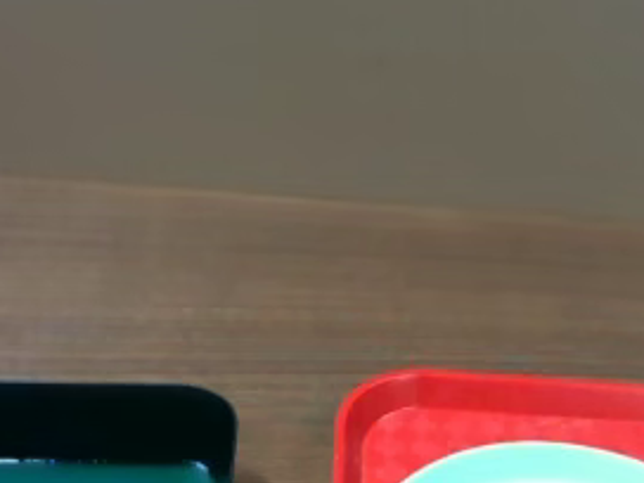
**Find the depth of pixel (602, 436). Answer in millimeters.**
376mm

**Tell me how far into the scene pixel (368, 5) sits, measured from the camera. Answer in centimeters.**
55.5cm

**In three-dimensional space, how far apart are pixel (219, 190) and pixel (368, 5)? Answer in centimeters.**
18.2cm

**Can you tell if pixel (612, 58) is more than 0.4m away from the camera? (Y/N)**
Y

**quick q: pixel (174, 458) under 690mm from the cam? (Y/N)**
Y

